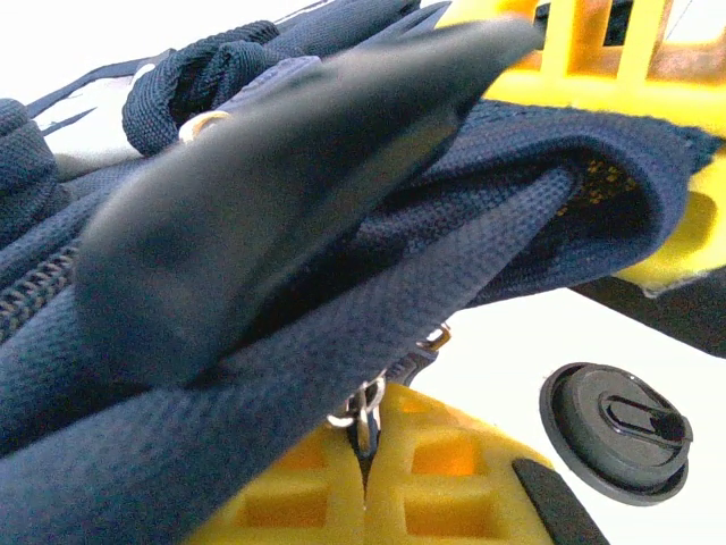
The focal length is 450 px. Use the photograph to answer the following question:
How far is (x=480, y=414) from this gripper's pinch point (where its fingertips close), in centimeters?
19.5

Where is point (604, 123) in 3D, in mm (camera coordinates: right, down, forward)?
(29, -17, 52)

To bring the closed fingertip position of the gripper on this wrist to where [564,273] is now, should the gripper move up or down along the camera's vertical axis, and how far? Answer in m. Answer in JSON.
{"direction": "up", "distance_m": 0.029}

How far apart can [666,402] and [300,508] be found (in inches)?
11.74

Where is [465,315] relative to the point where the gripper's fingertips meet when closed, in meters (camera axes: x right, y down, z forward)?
(0.075, 0.003, 0.229)

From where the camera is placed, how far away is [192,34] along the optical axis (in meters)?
0.367

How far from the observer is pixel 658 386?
31.2 cm

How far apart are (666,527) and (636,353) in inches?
4.93

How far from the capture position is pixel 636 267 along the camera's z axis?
0.202ft

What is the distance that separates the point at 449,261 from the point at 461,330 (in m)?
0.273

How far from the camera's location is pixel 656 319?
0.063 m

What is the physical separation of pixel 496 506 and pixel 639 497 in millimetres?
249

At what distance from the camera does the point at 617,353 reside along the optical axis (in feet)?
1.073

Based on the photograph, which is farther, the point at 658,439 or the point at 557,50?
the point at 658,439

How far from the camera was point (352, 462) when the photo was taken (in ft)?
0.209

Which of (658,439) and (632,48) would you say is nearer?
(632,48)

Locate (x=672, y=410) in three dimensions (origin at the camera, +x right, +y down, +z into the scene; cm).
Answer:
(19.2, 8.6, 27.1)

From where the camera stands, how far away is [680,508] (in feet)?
0.824

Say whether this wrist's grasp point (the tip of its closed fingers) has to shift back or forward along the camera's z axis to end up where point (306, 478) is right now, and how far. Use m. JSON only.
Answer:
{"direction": "back", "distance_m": 0.035}

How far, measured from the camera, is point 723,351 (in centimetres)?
5.8

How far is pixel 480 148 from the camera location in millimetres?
56

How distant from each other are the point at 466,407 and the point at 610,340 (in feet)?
0.475

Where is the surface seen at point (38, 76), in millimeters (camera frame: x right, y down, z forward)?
(-254, -152, 345)

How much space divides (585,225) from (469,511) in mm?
42
